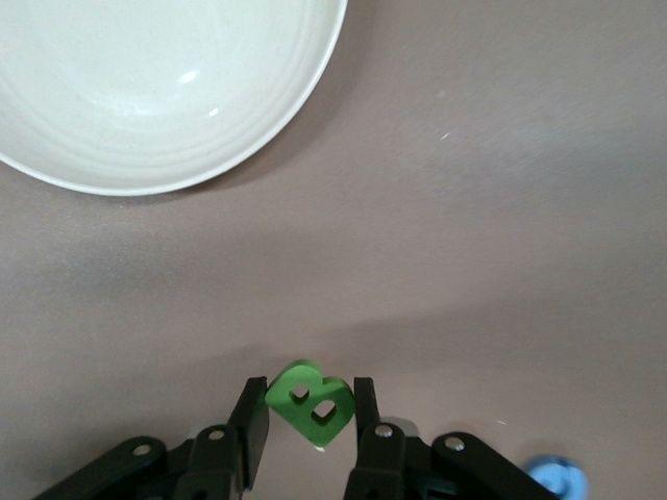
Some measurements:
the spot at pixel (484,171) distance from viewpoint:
20 cm
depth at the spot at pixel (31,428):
22 cm
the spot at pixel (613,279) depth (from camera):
21 cm
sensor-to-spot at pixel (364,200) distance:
21 cm
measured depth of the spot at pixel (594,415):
22 cm
